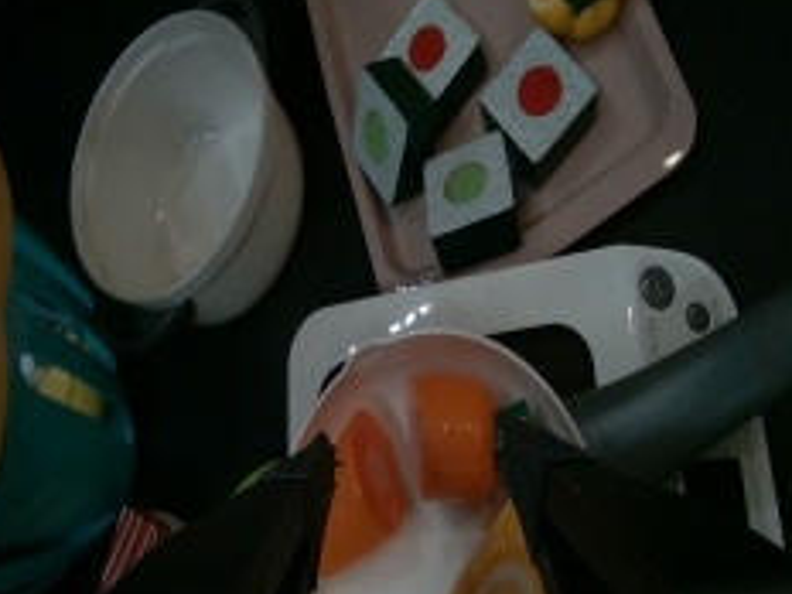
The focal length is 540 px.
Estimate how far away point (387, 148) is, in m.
0.246
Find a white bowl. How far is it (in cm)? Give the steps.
Position in the image: (186, 172)
Edge pixels: (79, 134), (300, 191)
Apparent size = sqrt((300 - 79)^2 + (191 - 134)^2) = 228 px
Actual size ≈ 11.9 cm
Distance from the camera = focal length * actual size / apparent size = 540 * 11.9 / 228 = 28.2 cm
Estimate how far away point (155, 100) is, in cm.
28.8
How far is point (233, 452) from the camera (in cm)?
27.6
